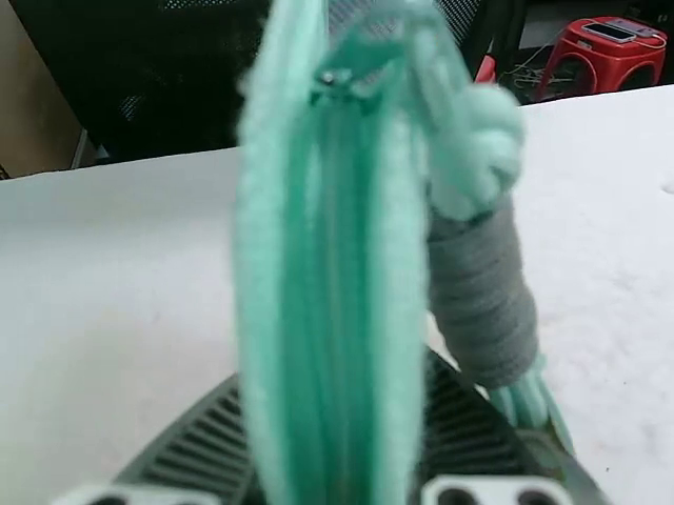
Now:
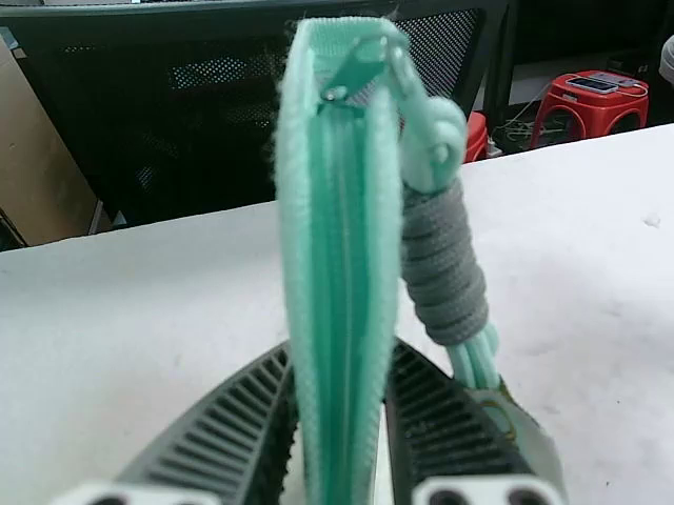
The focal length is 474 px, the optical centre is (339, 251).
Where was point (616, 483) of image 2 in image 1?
[617, 469]
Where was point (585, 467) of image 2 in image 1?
[585, 450]
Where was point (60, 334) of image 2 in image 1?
[33, 278]
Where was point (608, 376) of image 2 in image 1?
[615, 354]
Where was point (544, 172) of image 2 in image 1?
[561, 126]
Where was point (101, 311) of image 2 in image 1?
[78, 256]
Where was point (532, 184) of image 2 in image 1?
[547, 140]
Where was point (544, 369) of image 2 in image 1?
[549, 344]
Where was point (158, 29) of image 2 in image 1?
out of view
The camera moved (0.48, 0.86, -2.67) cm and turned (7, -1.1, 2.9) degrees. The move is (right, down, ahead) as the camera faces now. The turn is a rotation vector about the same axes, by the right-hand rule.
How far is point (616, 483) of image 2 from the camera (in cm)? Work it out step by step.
In image 1: (617, 469)
Lens distortion: small
With the camera's turn undone = (617, 469) rotated by (-7, 1.1, -2.9) degrees = (662, 531)
Shift in y = 531 - 483 = 48 px
Pixels from centre = 531 - 251 = 280 px
Depth = (focal length * move down - pixels from centre * move ahead) / shift = (474 * 0.86 - 280 * (-2.67)) / 48 = (407.64 - (-747.6)) / 48 = 1155.24 / 48 = 24.1 cm
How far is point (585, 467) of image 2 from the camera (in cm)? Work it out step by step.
In image 1: (585, 450)
Lens distortion: small
With the camera's turn undone = (585, 450) rotated by (-7, 1.1, -2.9) degrees = (624, 511)
Shift in y = 511 - 467 = 44 px
Pixels from centre = 511 - 251 = 260 px
Depth = (focal length * move down - pixels from centre * move ahead) / shift = (474 * 0.86 - 260 * (-2.67)) / 44 = (407.64 - (-694.2)) / 44 = 1101.84 / 44 = 25.0 cm
